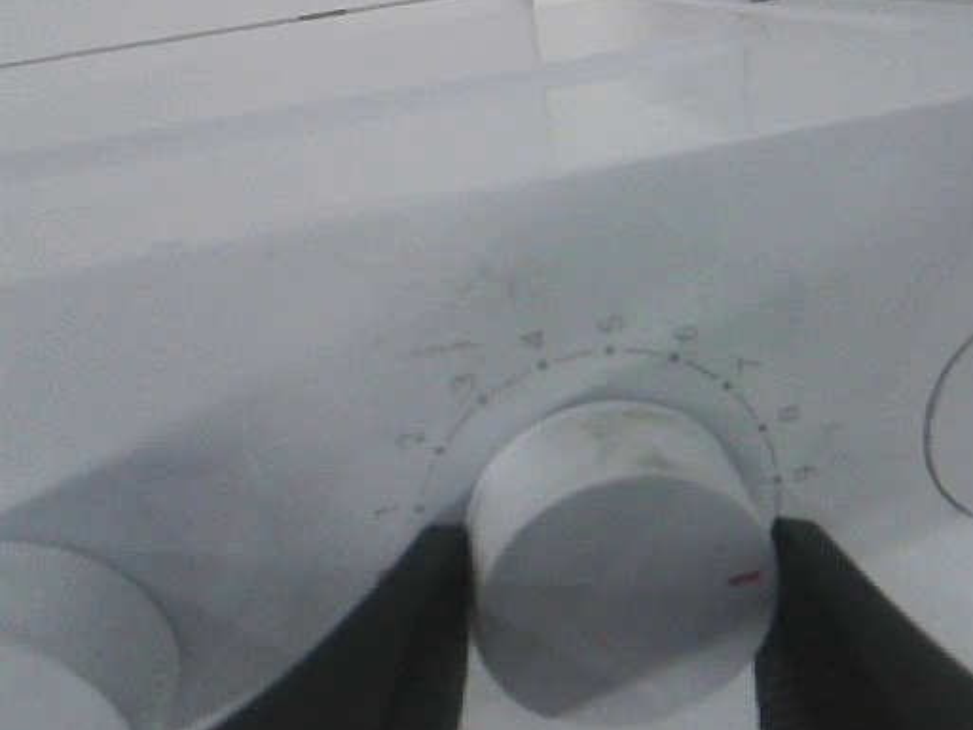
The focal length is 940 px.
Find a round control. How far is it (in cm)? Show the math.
Location: (626, 558)
Edge pixels: (611, 403), (634, 721)
Span in pixels = √((634 − 611)² + (721 − 403)²) = 319 px
Real span ≈ 3.9 cm
Distance from the camera = focal length × real span / span in pixels = 940 × 3.9 / 319 = 11.5 cm
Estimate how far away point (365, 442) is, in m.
0.116
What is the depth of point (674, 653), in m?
0.113
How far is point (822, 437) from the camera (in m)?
0.127
